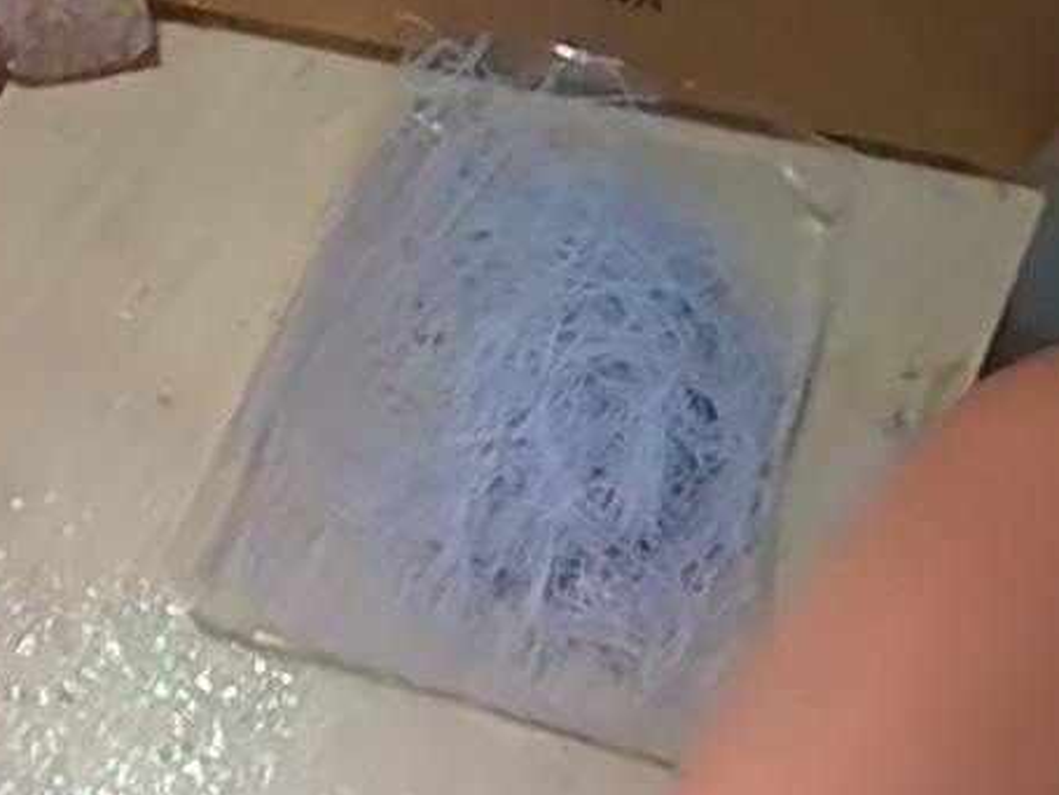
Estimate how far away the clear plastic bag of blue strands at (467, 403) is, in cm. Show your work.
Endpoints: (640, 111), (425, 691)
Actual size ≈ 19.6 cm
Size in pixels = √((640 − 425)² + (691 − 111)²) = 619 px
Focal length ≈ 1410 px
Depth = focal length × actual size ÷ size in pixels = 1410 × 19.6 ÷ 619 = 44.6 cm
